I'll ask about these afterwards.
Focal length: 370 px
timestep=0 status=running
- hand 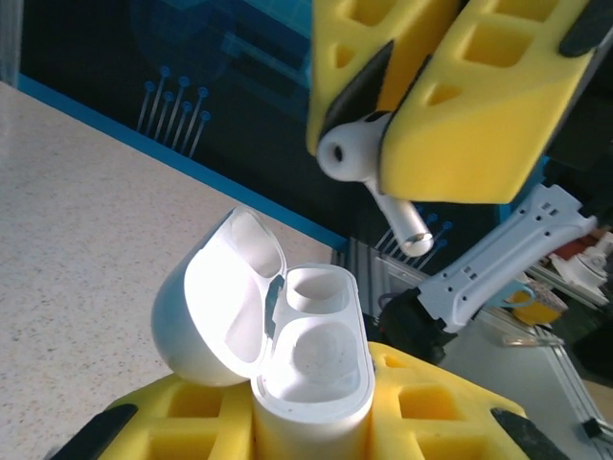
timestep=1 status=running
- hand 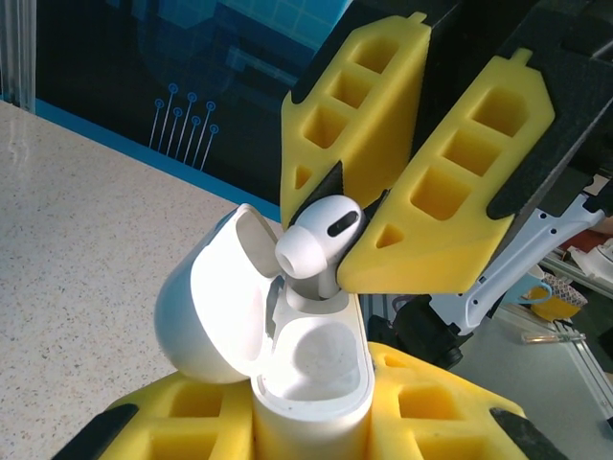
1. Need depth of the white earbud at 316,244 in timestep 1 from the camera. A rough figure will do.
approximately 8 centimetres
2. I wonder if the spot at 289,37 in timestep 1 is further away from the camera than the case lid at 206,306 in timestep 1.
yes
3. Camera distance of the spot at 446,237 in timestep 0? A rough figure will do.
approximately 76 centimetres
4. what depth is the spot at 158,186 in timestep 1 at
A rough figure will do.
approximately 65 centimetres
